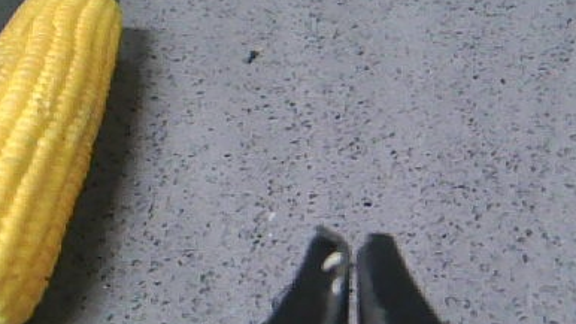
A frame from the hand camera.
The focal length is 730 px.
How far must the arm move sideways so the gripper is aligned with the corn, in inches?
Left 4.3 inches
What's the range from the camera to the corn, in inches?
9.1 inches
